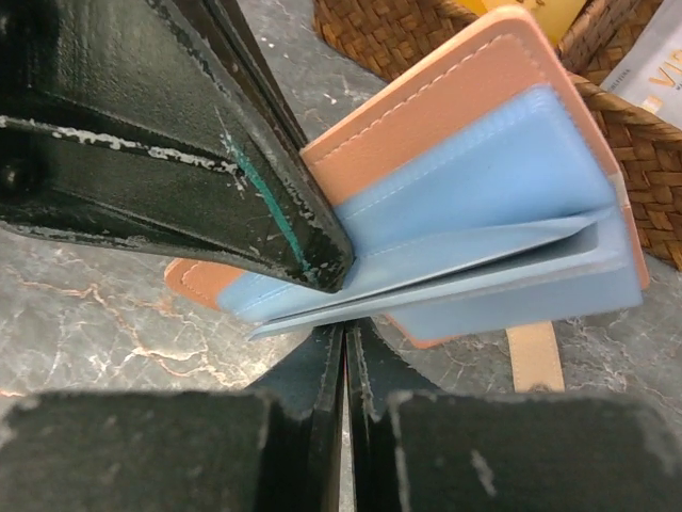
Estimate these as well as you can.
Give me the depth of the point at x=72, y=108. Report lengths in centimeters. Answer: ~9.2 cm
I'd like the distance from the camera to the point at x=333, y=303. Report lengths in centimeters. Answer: ~11.5 cm
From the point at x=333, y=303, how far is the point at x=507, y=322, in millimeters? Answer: ~46 mm
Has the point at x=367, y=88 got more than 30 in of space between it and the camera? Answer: no
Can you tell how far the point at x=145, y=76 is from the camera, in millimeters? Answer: ~89 mm
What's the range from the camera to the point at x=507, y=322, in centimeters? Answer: ~11.8 cm
